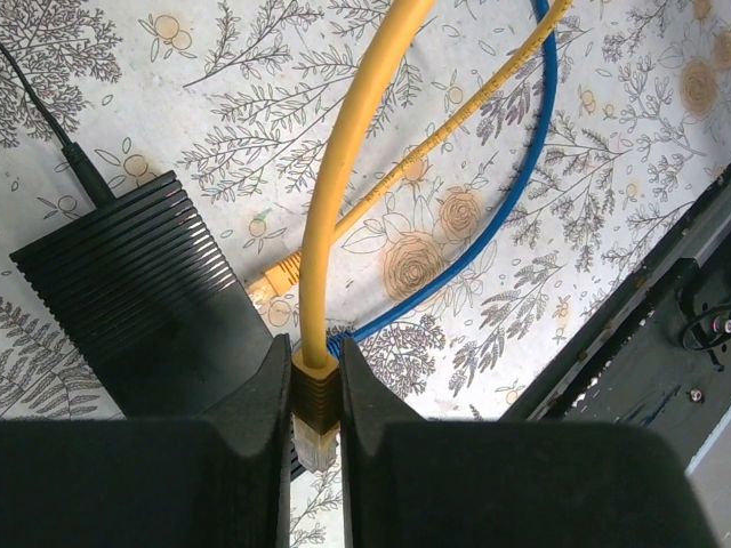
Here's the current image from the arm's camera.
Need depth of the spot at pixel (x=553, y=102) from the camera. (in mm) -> about 298 millimeters
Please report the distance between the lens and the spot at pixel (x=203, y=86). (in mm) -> about 212 millimeters
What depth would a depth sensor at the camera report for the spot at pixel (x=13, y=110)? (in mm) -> about 181 millimeters
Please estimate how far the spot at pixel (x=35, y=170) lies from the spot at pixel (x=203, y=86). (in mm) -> about 78 millimeters
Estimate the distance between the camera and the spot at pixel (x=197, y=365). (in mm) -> about 193 millimeters
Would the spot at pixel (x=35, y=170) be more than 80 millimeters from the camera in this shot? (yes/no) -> yes
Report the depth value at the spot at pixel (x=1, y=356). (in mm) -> about 183 millimeters
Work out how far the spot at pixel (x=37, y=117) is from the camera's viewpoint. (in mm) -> about 184 millimeters
